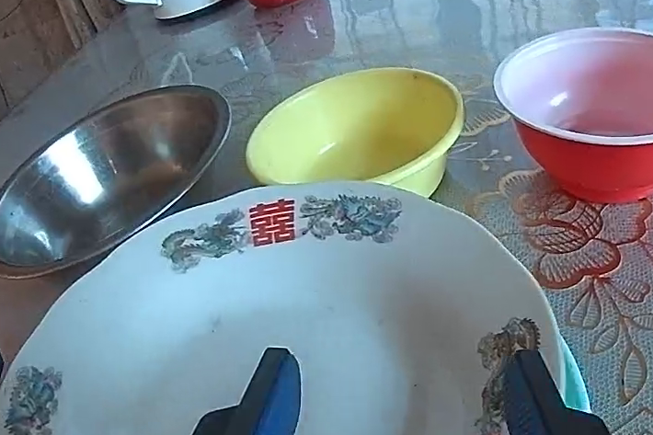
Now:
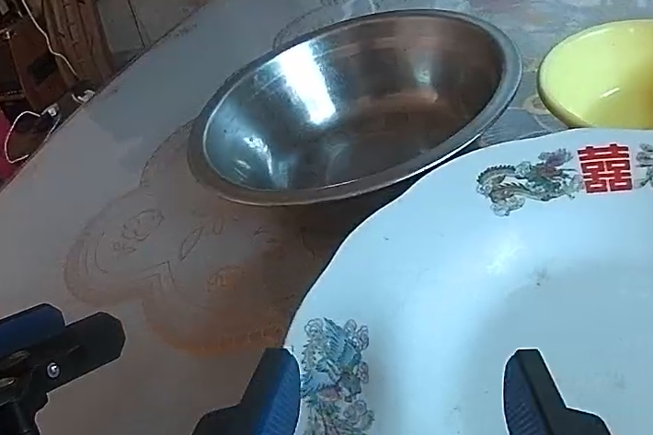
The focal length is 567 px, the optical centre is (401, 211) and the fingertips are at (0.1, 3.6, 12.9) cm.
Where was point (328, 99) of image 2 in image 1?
[96, 180]
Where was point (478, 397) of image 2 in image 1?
[156, 427]
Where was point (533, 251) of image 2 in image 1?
[208, 302]
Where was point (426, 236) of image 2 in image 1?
[117, 296]
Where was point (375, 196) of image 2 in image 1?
[86, 265]
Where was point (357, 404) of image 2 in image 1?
[45, 430]
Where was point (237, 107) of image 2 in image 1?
[19, 196]
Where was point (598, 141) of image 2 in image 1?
[269, 198]
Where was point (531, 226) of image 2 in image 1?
[205, 281]
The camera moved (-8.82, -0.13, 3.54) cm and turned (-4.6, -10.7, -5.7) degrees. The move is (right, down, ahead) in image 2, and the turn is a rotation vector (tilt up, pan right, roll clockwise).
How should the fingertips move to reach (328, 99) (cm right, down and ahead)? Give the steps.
In image 1: (96, 180)
Lens distortion: too large to triangulate
Estimated depth ~ 34.7 cm
Right of the camera = (x - centre x) * depth / focal length = (328 - 401) * 34.7 / 567 = -4.5 cm
Down from the camera = (y - centre y) * depth / focal length = (99 - 211) * 34.7 / 567 = -6.9 cm
Offset = (right, down, depth) - fingertips = (-4.5, -6.9, 34.7) - (0.1, 3.6, 12.9) = (-4.6, -10.5, 21.8) cm
Would the fingertips close on that exact spot? no
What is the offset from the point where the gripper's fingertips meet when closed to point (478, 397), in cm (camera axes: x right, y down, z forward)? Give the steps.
In image 1: (156, 427)
Lens distortion: too large to triangulate
Estimated depth ~ 17.5 cm
Right of the camera ~ 2.5 cm
Down from the camera ~ 6.0 cm
Offset = (right, down, depth) - fingertips = (2.5, 6.0, 17.5) - (0.1, 3.6, 12.9) = (2.4, 2.4, 4.6) cm
Would the fingertips close on that exact spot? no
